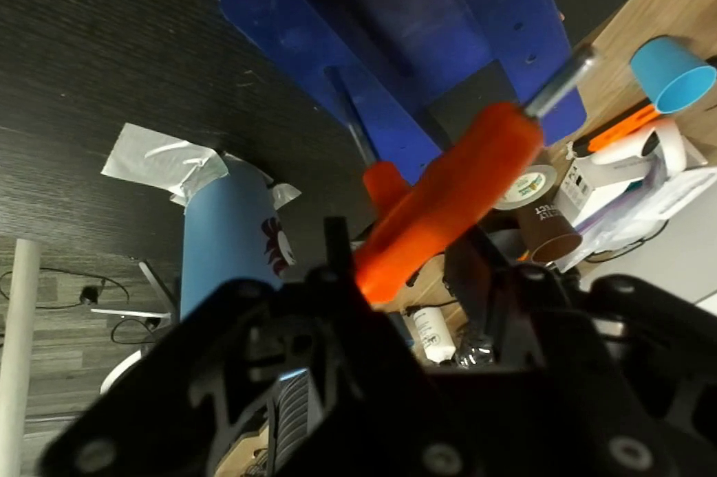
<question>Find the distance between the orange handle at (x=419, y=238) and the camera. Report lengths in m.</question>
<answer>0.152 m</answer>
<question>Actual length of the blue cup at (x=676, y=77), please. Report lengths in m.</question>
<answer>0.105 m</answer>
